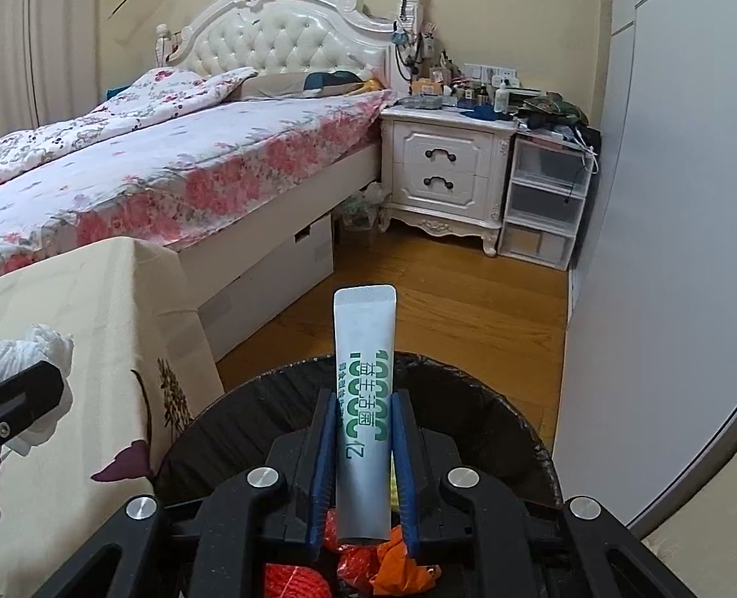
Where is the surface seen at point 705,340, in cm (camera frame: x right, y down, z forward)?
(32.5, 3.9, 27.9)

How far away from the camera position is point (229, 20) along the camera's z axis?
1.81 meters

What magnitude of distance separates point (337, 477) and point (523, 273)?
152.8 cm

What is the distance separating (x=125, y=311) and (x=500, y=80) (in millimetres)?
1834

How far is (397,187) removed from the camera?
1.60 metres

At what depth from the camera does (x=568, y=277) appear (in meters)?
1.47

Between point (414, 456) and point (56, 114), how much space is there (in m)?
3.23

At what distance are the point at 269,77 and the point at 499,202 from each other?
1.20 metres

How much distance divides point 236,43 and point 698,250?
238.2 centimetres

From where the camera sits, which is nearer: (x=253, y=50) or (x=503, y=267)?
(x=503, y=267)

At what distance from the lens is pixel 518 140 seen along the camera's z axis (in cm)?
133.6

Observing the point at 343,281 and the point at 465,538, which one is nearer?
the point at 465,538

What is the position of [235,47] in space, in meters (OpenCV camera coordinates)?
(-0.768, -1.470, 1.877)

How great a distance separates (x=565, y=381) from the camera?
0.98 metres

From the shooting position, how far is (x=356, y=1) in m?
1.54

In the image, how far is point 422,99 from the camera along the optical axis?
1514 millimetres

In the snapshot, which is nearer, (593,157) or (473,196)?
(593,157)

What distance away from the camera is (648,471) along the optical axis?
313 millimetres

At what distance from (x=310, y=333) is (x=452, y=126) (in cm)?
91.6

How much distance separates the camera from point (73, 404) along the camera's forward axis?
0.598 ft

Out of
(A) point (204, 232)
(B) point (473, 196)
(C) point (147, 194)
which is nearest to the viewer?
(C) point (147, 194)

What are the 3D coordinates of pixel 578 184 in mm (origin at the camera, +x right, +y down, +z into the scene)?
(805, -443, 1325)

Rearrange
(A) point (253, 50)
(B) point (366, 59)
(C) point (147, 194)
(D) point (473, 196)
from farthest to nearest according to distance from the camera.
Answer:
(A) point (253, 50)
(B) point (366, 59)
(D) point (473, 196)
(C) point (147, 194)
